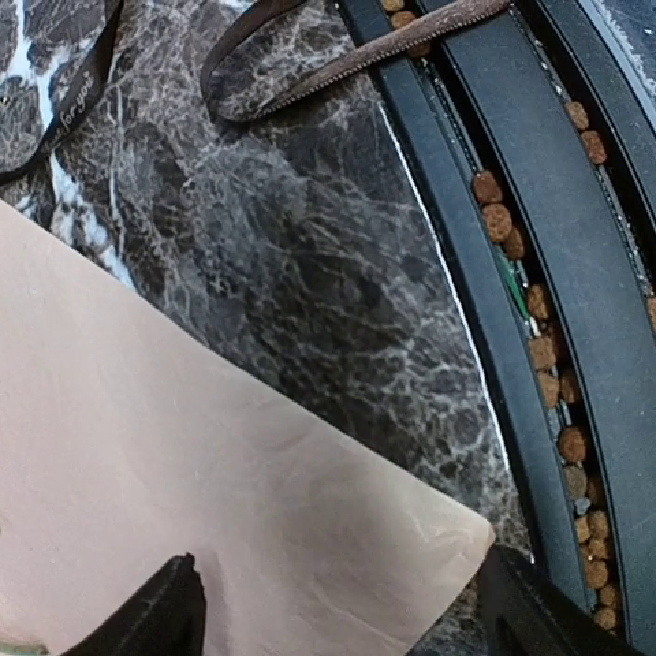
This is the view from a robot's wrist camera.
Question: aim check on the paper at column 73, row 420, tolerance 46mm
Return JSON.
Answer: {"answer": false}

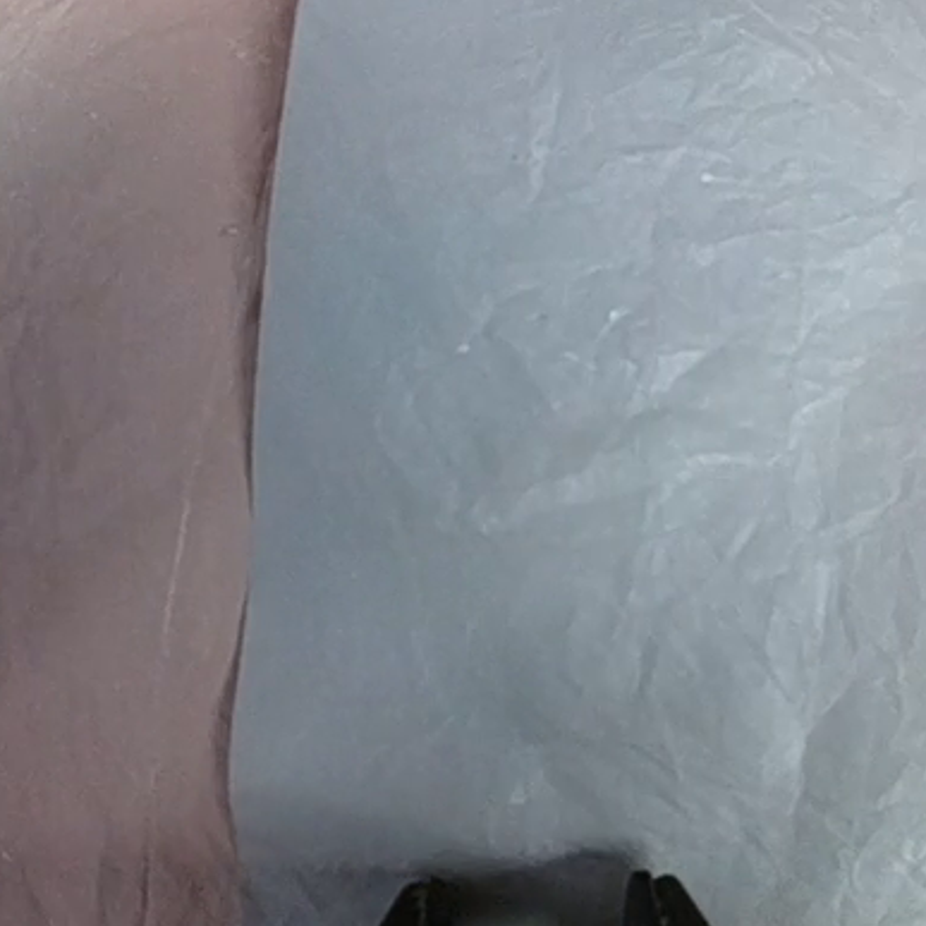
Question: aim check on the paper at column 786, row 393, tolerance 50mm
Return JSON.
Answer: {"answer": false}

